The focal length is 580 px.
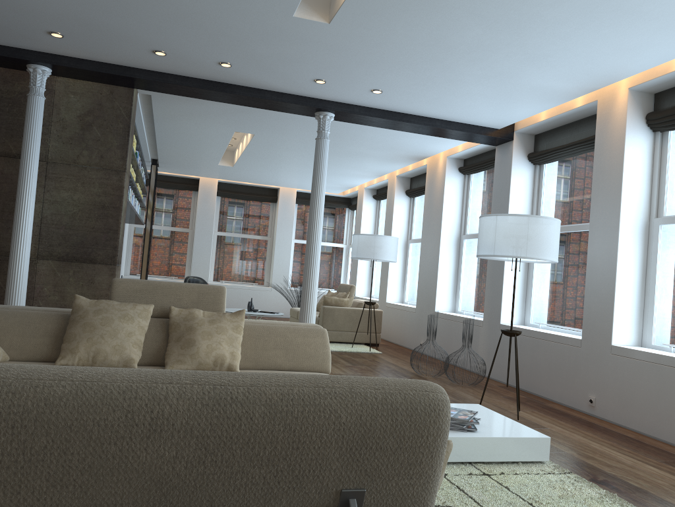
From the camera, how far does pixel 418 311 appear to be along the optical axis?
9.27m

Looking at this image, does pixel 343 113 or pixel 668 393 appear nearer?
pixel 668 393

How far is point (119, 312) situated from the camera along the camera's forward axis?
3.81 m

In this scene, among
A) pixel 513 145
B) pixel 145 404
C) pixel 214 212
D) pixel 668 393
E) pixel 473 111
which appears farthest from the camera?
pixel 214 212

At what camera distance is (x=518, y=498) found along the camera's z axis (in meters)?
3.03

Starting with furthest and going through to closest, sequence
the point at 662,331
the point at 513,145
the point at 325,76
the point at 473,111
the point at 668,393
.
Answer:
1. the point at 513,145
2. the point at 473,111
3. the point at 325,76
4. the point at 662,331
5. the point at 668,393

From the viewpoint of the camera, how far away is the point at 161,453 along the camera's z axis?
28.7 inches

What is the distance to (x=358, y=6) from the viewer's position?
4.15 metres

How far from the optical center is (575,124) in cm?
643

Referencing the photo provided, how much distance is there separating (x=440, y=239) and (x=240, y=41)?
4.73 m

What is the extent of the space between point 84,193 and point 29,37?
157 centimetres

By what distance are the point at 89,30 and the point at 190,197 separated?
849cm

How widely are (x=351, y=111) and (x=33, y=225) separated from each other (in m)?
3.55

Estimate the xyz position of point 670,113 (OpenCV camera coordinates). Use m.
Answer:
(2.90, -1.21, 5.08)

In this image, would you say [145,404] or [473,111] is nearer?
[145,404]

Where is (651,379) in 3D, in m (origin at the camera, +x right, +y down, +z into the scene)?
(2.56, 1.03, 4.77)

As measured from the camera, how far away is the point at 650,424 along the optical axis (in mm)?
4737

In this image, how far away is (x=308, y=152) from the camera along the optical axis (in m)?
9.33

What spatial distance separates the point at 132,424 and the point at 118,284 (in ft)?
11.6

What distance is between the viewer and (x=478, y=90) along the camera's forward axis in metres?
5.69

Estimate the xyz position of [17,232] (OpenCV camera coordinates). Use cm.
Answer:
(-311, -20, 568)

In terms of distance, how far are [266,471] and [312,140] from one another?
313 inches

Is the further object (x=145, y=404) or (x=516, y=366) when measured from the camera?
(x=516, y=366)
